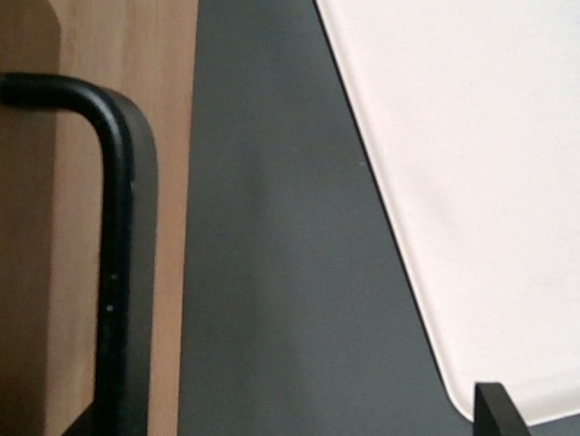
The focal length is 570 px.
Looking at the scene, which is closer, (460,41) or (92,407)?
(92,407)

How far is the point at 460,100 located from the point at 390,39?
0.199 ft

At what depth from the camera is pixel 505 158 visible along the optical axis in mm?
351

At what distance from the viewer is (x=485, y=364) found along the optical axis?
0.363 m

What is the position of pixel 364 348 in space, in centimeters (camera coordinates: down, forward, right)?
(8.8, 38.3, 5.1)

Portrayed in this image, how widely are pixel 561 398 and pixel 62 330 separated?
1.038ft

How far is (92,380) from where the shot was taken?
0.568 feet

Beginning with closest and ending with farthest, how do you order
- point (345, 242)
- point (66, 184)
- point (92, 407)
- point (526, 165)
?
point (92, 407)
point (66, 184)
point (526, 165)
point (345, 242)

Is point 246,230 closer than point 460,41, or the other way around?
point 460,41

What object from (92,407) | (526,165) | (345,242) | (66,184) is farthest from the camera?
(345,242)

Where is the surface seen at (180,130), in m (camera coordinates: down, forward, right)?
(-0.036, 0.236, -0.045)

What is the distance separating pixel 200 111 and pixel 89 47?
0.227 metres

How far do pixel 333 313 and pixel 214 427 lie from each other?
0.121m

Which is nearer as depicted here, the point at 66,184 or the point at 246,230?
the point at 66,184

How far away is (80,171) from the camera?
16.8cm

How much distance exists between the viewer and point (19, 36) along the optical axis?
0.140 m

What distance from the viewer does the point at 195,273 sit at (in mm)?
408

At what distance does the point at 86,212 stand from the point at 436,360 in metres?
0.269

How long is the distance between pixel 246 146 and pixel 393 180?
0.103 metres

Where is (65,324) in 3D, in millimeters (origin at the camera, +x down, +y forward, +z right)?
(29, 162, -61)

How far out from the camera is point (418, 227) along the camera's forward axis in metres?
0.367

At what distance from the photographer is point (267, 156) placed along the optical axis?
0.389 meters

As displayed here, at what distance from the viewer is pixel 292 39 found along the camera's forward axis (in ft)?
1.244
